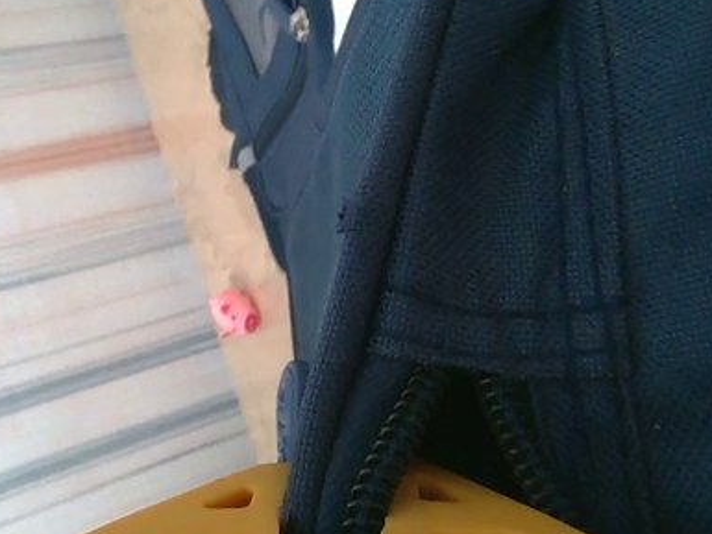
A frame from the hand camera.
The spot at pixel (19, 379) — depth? 27.4 inches
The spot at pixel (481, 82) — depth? 3.3 inches
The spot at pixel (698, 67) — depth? 3.3 inches
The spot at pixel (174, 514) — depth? 3.0 inches
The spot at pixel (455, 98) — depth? 3.2 inches
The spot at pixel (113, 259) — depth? 29.5 inches
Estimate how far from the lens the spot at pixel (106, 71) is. 30.3 inches
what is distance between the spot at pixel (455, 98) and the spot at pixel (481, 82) 0.2 inches
